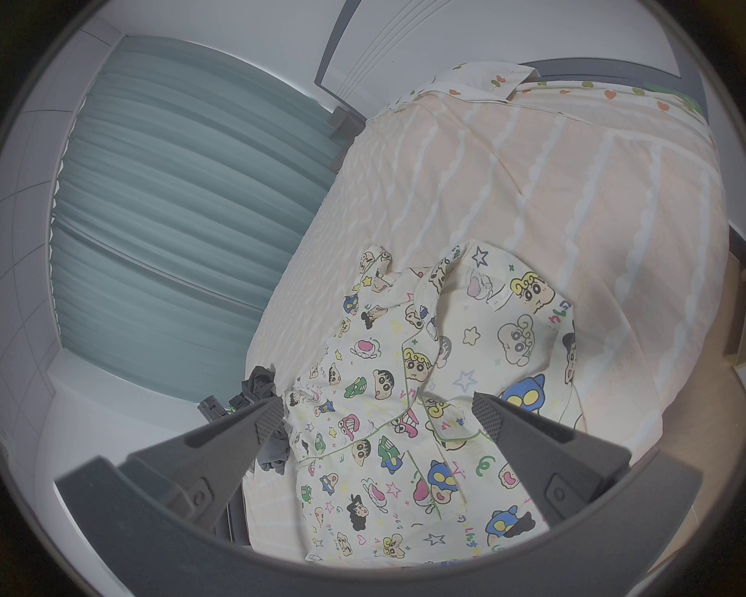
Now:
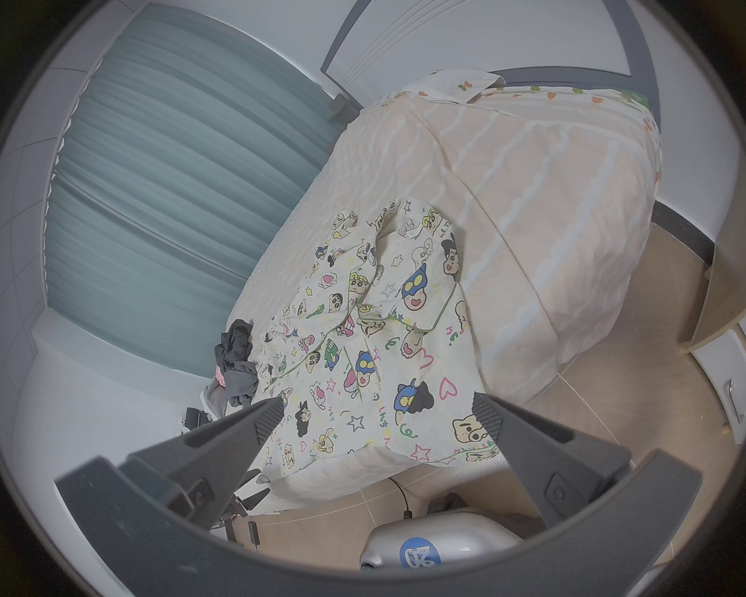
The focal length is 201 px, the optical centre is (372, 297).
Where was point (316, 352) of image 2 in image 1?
[365, 442]
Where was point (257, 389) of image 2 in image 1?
[290, 456]
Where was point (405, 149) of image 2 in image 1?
[446, 165]
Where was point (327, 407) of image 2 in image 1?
[391, 512]
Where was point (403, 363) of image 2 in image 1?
[502, 492]
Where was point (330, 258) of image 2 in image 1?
[365, 315]
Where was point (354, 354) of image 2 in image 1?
[423, 462]
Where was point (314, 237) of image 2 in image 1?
[336, 276]
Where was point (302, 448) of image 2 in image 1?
[361, 541]
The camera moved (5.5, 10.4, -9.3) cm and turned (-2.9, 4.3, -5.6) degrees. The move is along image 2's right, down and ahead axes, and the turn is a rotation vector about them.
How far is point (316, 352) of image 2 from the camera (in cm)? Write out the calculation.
Match in image 1: (365, 442)
Lens distortion: too large to triangulate
Depth ≈ 37.6 cm
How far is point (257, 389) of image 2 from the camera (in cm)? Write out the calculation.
Match in image 1: (290, 456)
Lens distortion: too large to triangulate
Depth ≈ 53.9 cm
